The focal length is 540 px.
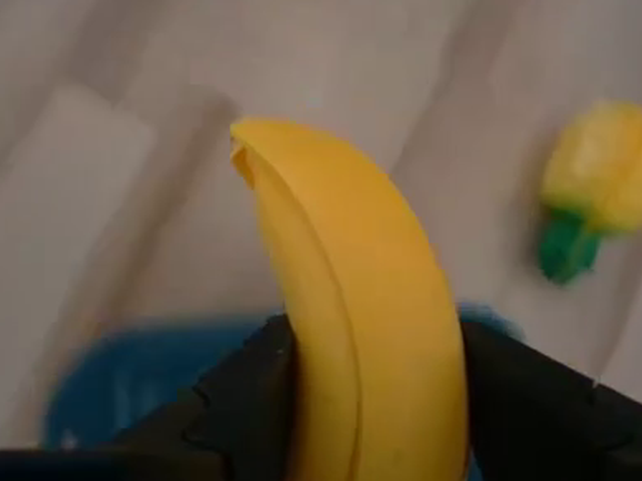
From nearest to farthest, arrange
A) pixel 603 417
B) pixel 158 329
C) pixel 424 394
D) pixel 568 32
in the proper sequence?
pixel 603 417 → pixel 424 394 → pixel 158 329 → pixel 568 32

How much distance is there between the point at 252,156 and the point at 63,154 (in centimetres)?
13.4

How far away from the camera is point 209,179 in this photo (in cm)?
21.8

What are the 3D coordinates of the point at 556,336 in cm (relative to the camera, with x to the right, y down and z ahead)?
(11.2, 4.6, 25.1)

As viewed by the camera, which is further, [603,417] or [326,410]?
[326,410]

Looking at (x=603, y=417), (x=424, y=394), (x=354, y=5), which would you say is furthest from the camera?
(x=354, y=5)

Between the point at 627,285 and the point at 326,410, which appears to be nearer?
the point at 326,410

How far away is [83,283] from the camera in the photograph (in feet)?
0.674

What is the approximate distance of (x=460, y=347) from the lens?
0.091 meters

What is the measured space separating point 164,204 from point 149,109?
3.8 cm

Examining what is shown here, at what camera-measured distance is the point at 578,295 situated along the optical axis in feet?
0.835

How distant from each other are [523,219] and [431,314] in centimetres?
18.0

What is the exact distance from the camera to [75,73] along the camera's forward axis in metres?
0.208

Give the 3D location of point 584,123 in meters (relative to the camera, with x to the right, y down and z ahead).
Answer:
(0.110, -0.049, 0.223)

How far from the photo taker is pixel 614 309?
0.849 feet

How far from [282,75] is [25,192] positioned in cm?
11.1

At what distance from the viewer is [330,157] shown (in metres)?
0.101

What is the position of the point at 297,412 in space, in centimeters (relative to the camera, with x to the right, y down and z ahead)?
(-0.4, 2.9, 9.1)

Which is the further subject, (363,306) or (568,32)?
(568,32)

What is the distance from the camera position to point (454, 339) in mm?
90

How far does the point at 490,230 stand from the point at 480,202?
0.045 feet

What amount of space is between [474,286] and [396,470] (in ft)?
0.561

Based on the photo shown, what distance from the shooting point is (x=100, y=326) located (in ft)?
0.676
